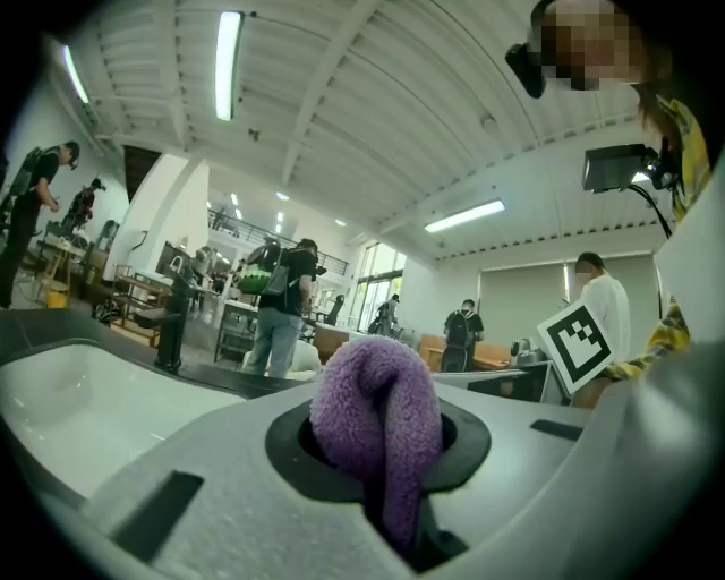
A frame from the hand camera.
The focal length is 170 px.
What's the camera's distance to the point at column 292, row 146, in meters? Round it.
1.68 m.
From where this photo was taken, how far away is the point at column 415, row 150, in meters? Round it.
1.64 m.
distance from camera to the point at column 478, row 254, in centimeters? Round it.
348 cm.
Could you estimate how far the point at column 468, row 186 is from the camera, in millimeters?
1858 mm.
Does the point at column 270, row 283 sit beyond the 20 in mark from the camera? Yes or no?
Yes.
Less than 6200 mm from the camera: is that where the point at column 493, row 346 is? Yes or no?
Yes.
